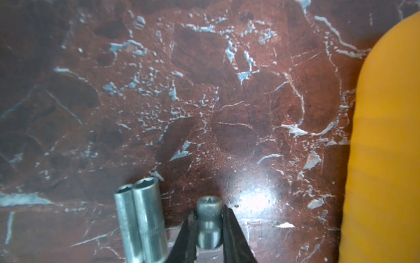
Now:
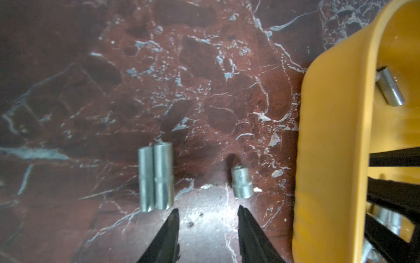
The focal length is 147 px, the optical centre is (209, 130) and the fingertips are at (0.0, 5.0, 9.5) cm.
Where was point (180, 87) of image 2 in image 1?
[177, 101]
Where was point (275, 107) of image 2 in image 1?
[315, 115]
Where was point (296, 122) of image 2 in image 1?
[346, 132]
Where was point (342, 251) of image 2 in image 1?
out of view
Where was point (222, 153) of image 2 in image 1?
[239, 182]
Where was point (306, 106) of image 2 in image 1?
[361, 109]
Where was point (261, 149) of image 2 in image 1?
[293, 174]
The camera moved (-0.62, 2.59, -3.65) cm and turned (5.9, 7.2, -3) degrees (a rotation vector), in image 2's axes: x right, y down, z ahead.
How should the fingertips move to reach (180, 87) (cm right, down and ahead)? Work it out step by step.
Same point in image 1: (177, 101)
Lens distortion: small
With the camera's turn undone = (177, 101) rotated by (-5.9, -7.2, 3) degrees = (159, 114)
Shift in y = 114 - 87 = 27 px
Pixels from centre = 114 - 130 = -16 px
Depth = (focal length * move down - pixels from centre * move ahead) / shift = (147 * 2.59 - (-16) * (-3.65)) / 27 = (380.73 - 58.4) / 27 = 322.33 / 27 = 11.9 cm
Right of the camera ~ -2.3 cm
Down from the camera ~ -3.3 cm
From the fingertips = (right, down, depth) - fingertips = (-2.3, -3.3, 11.9) - (0.0, 5.0, 9.5) = (-2.3, -8.3, 2.4) cm
Between the fingers? no
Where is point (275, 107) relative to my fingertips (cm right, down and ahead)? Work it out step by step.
Same point in image 1: (315, 115)
Lens distortion: small
With the camera's turn undone = (315, 115) rotated by (-5.9, -7.2, 3) degrees = (289, 135)
Shift in y = 135 - 107 = 28 px
Pixels from centre = 135 - 130 = 5 px
Depth = (focal length * move down - pixels from centre * move ahead) / shift = (147 * 2.59 - 5 * (-3.65)) / 28 = (380.73 - (-18.25)) / 28 = 398.98 / 28 = 14.2 cm
Right of the camera = (x - centre x) * depth / focal length = (275 - 209) * 14.2 / 147 = 6.4 cm
Down from the camera = (y - centre y) * depth / focal length = (107 - 130) * 14.2 / 147 = -2.2 cm
From the fingertips = (right, down, depth) - fingertips = (6.4, -2.2, 14.2) - (0.0, 5.0, 9.5) = (6.4, -7.2, 4.7) cm
Between the fingers? no
